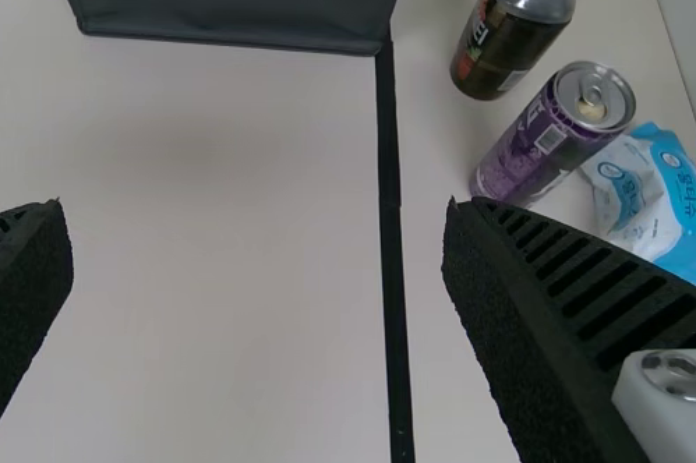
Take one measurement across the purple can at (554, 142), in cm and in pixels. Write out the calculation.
Real span ≈ 5.3 cm
Edge pixels: (523, 111), (578, 166)
Apparent span = √((578 - 523)² + (166 - 111)²) = 78 px
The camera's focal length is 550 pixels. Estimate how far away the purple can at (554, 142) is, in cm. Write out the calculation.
Distance from the camera = focal length · real span / apparent span = 550 · 5.3 / 78 = 37.4 cm
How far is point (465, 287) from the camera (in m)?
0.103
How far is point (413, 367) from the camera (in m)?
0.419
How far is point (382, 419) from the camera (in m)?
0.401
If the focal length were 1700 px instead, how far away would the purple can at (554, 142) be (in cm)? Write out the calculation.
Distance from the camera = focal length · real span / apparent span = 1700 · 5.3 / 78 = 115.5 cm
